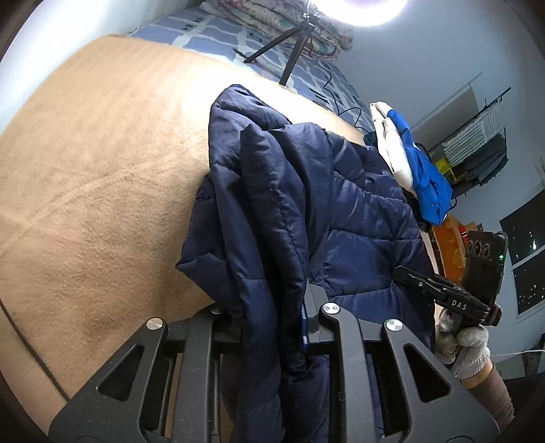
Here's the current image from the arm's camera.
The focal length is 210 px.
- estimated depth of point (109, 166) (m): 0.139
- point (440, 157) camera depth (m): 1.734
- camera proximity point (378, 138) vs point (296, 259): point (296, 259)
